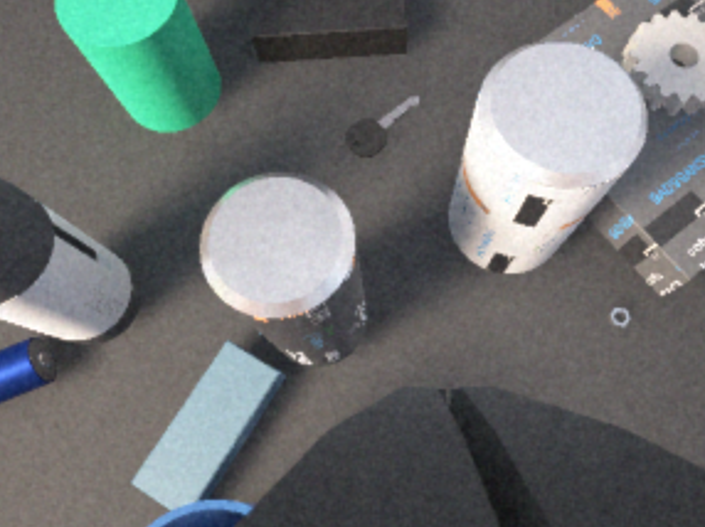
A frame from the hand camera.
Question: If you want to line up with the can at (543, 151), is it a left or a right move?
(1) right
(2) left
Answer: 1

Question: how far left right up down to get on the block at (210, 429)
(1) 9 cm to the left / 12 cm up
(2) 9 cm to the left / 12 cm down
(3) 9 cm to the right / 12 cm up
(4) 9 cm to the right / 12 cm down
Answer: 2

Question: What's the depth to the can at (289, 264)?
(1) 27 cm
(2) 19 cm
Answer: 2

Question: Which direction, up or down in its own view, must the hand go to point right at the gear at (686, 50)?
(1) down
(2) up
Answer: 2

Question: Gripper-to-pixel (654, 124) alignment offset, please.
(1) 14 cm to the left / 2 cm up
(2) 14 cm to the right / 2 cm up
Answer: 2

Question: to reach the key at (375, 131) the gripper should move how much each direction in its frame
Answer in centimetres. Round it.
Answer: 1 cm to the left / 1 cm up / 29 cm forward

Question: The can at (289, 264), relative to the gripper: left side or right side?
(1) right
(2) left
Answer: 2

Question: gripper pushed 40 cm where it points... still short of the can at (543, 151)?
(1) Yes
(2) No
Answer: 2

